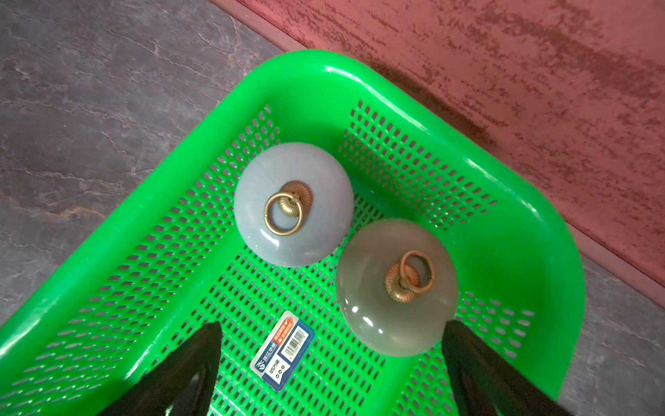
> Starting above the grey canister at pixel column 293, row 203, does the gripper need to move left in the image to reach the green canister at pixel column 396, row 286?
no
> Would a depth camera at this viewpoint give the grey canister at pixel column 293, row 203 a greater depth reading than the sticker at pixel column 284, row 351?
no
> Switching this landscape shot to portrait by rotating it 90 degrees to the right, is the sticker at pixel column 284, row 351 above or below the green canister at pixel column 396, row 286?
above
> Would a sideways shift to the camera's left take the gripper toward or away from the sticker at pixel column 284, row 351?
toward
